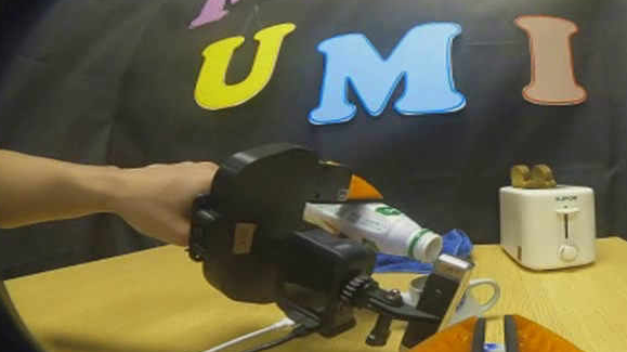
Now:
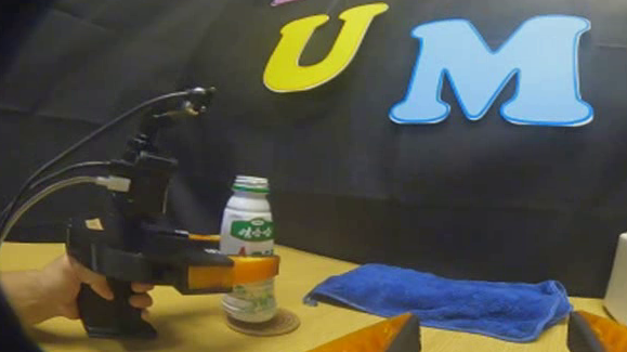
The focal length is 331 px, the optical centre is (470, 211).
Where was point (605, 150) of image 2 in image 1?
[481, 126]
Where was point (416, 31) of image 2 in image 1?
[321, 47]
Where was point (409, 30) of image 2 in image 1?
[315, 46]
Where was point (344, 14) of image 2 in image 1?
[258, 35]
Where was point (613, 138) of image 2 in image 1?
[486, 116]
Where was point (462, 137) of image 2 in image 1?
[368, 129]
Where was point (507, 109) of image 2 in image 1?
[399, 104]
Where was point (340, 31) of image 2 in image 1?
[257, 51]
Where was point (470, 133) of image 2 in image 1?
[373, 126]
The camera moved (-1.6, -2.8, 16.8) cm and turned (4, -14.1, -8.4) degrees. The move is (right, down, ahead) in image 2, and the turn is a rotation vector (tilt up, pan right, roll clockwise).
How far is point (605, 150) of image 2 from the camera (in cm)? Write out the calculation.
In image 1: (481, 126)
Lens distortion: too large to triangulate
Estimated depth ≈ 49.4 cm
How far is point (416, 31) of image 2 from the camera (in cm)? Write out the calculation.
In image 1: (321, 47)
Lens distortion: too large to triangulate
Estimated depth ≈ 55.6 cm
